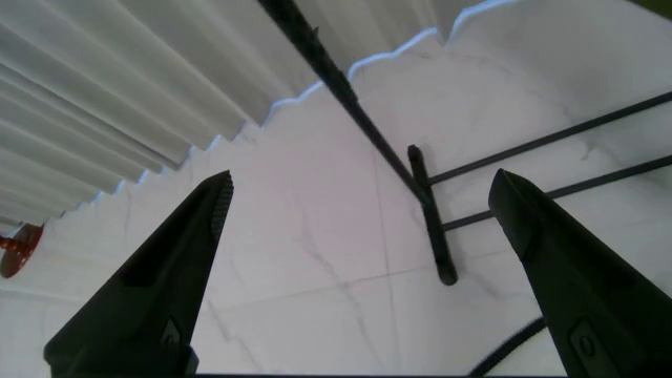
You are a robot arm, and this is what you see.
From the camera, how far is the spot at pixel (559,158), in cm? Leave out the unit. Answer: 81.2
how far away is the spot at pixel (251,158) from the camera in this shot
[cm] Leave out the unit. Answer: 141.0
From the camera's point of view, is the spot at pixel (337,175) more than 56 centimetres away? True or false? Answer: True.
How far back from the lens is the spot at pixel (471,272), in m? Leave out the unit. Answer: 0.803
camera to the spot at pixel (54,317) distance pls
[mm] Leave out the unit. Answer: 1616
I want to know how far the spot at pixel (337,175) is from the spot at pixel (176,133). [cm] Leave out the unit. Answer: 80.6
